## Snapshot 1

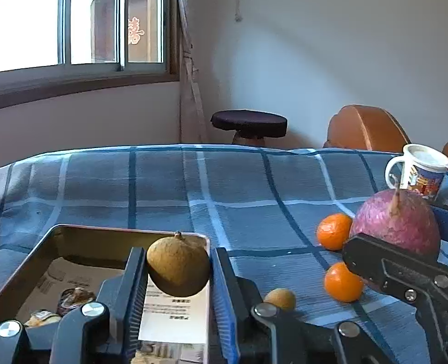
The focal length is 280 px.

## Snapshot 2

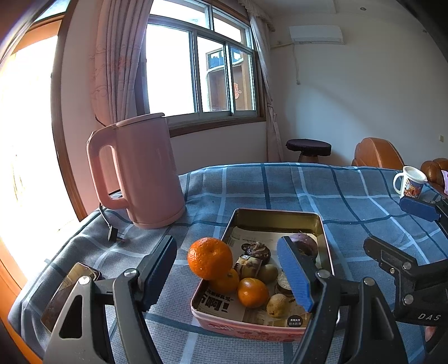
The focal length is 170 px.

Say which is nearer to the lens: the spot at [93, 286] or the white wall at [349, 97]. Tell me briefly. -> The spot at [93, 286] is the nearer one.
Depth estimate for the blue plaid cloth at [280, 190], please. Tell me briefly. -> Roughly 40.9 cm.
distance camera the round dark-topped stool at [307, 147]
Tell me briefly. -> That's 189.1 cm.
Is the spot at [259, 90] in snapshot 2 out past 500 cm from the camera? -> no
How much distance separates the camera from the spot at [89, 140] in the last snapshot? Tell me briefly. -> I'd say 22.4 cm.
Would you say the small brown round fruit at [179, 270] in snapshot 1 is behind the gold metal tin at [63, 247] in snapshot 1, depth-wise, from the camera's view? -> no
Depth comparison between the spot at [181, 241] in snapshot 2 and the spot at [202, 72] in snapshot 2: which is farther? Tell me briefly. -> The spot at [202, 72] in snapshot 2 is the more distant one.
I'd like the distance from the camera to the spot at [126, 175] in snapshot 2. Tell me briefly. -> 29.0 cm, roughly.
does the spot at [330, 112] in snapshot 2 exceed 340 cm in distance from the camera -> no
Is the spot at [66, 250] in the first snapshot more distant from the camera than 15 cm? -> yes
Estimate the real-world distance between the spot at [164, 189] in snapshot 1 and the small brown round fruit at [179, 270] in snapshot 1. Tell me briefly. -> About 28.9 cm.
